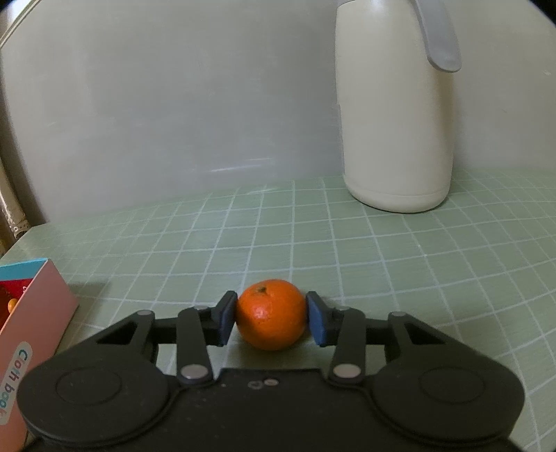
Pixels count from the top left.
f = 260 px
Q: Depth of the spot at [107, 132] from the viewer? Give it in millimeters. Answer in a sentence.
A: The spot at [107, 132] appears at a camera distance of 346 mm.
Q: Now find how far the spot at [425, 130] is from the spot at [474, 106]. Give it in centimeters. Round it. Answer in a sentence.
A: The Euclidean distance from the spot at [474, 106] to the spot at [425, 130] measures 20 cm.
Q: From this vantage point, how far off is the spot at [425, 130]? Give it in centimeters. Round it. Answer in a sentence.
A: The camera sees the spot at [425, 130] at a depth of 18 cm.
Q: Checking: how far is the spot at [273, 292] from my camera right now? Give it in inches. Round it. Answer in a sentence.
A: The distance from the camera to the spot at [273, 292] is 5 in.
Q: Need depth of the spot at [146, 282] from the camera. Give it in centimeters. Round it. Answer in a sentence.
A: The z-distance from the camera to the spot at [146, 282] is 21 cm.
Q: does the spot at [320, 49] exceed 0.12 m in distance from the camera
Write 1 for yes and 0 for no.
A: 1
